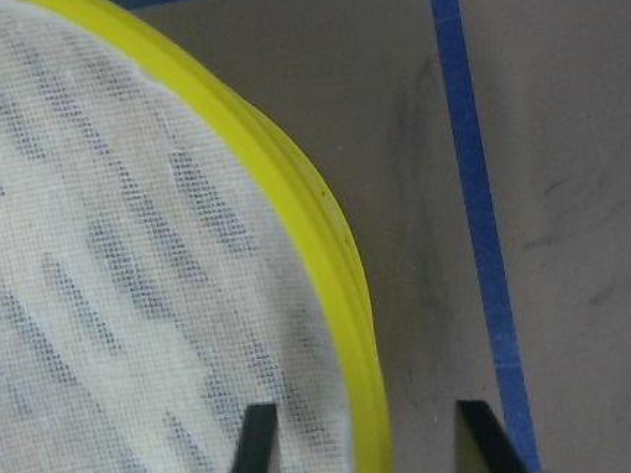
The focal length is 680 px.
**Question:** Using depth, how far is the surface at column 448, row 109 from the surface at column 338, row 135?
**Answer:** 4.2 centimeters

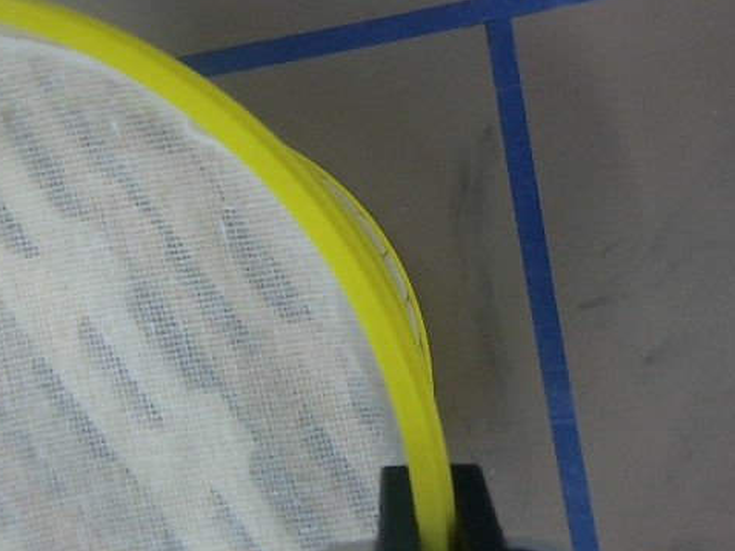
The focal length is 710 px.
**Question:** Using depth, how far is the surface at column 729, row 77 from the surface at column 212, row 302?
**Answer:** 21.3 centimeters

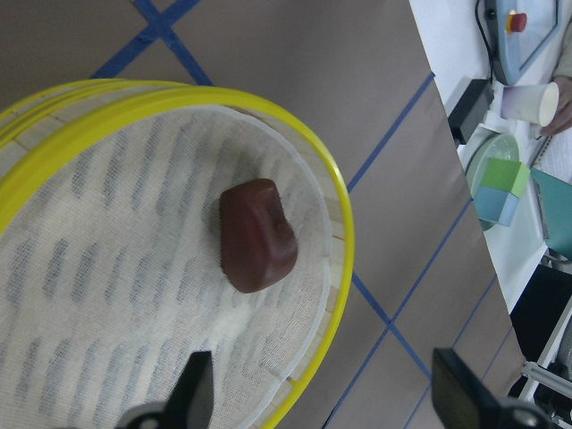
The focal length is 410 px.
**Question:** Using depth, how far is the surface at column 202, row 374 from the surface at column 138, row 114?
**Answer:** 10.0 centimeters

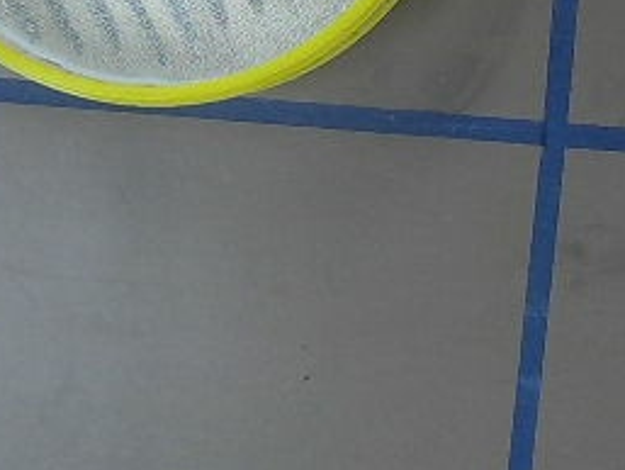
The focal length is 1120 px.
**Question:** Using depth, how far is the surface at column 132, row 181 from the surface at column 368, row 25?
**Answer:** 11.9 centimeters

